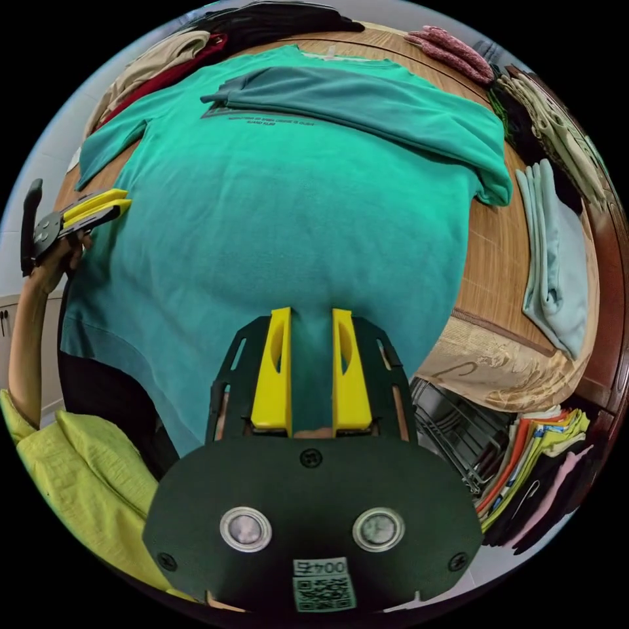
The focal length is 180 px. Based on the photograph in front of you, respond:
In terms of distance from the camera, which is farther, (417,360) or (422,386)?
(422,386)

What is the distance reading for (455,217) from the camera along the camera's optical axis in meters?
0.185

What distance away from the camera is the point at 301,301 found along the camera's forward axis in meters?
0.217

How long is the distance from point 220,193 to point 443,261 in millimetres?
327

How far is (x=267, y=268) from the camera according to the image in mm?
214

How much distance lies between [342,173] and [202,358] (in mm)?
324

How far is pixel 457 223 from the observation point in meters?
0.184

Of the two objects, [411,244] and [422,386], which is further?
[422,386]

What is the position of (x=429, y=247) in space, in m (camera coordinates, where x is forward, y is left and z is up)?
(0.203, -0.155, 0.094)

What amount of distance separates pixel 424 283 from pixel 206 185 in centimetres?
34.7

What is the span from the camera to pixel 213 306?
0.222 meters

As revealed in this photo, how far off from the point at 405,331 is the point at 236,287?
0.736ft

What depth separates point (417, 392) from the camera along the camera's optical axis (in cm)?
95.4

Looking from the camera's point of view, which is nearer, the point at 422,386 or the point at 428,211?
the point at 428,211

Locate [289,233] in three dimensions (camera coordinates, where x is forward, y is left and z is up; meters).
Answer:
(0.211, 0.030, 0.104)

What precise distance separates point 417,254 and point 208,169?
34.3 cm

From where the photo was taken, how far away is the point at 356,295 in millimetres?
214

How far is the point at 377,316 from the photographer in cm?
21.6

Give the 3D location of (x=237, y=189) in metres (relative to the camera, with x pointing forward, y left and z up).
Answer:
(0.207, 0.108, 0.182)

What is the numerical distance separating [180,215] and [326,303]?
26.3 cm

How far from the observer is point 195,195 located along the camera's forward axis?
208 millimetres
